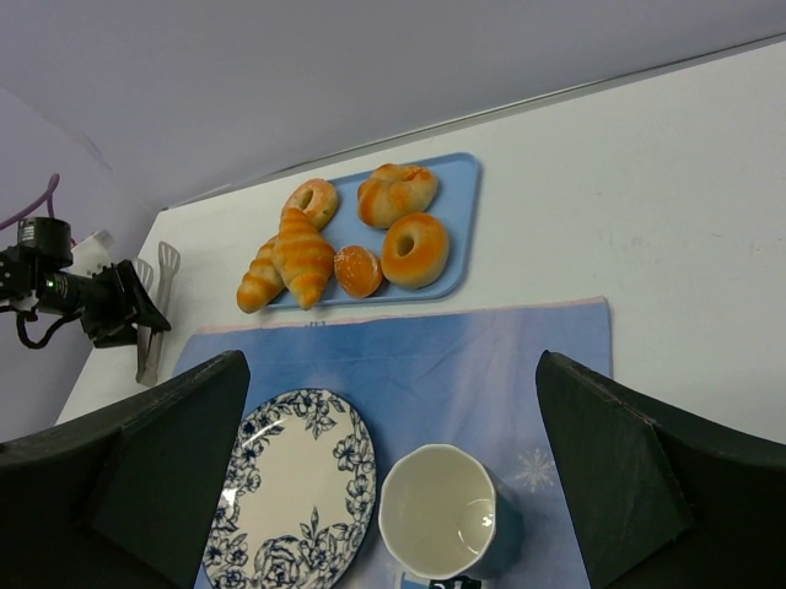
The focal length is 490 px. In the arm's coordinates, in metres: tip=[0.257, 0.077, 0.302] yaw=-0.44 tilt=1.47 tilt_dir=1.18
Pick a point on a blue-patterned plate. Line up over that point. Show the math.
Blue-patterned plate: pixel (296, 506)
Spot straight below the gripper: (567, 516)
Error right in the picture ≈ -0.256 m
Error up in the picture ≈ 0.029 m
Picture right, in the arm's axes = (cos(yaw), sin(yaw)) = (cos(-0.44), sin(-0.44)) = (0.905, -0.426)
Picture up, in the arm's axes = (-sin(yaw), cos(yaw)) = (0.426, 0.905)
Move = error right × picture right + error up × picture up = -0.256 × (0.905, -0.426) + 0.029 × (0.426, 0.905) = (-0.219, 0.135) m
Goal = tip + move = (0.257, 0.077) + (-0.219, 0.135) = (0.038, 0.212) m
Length of the move = √((-0.219)² + 0.135²) = 0.257 m
Lined up before the move (within 0.02 m)? 0.257 ≥ 0.02, so no
